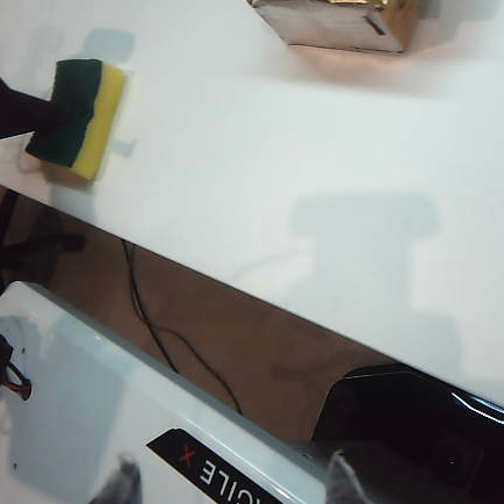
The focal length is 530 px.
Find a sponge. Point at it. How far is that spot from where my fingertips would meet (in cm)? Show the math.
Where the fingertips would meet: pixel (237, 465), depth ≈ 9.6 cm
Sponge: pixel (87, 87), depth ≈ 48.1 cm
Ahead = object depth − fingertip depth = 48.1 − 9.6 = 38.5 cm
Right of the fingertips ≈ -17.1 cm
Down from the fingertips ≈ -19.3 cm
Distance = √(ahead² + right² + down²) = √(38.5² + (-17.1)² + (-19.3)²) = 46.3 cm
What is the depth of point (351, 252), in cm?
32.7
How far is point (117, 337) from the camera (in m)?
0.48
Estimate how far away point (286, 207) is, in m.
0.36
